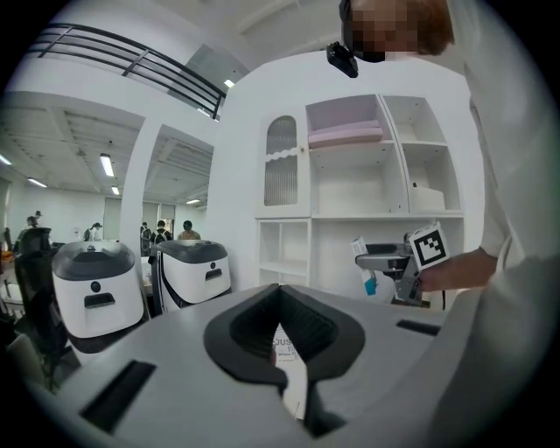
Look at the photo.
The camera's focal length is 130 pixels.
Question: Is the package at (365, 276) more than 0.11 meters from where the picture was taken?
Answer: Yes.

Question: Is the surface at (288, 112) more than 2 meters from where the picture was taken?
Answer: No.

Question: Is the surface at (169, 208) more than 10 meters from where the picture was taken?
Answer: No.

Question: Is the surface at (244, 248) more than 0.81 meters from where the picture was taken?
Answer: Yes.

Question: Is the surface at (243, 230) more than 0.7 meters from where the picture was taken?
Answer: Yes.

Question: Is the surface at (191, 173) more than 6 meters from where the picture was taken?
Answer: No.

